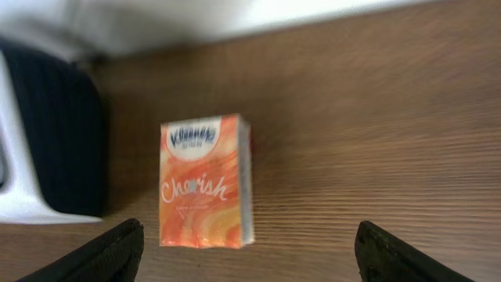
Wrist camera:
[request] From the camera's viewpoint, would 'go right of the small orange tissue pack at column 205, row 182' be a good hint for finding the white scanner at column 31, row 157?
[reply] No.
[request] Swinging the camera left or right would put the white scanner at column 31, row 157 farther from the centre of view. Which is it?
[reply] Right.
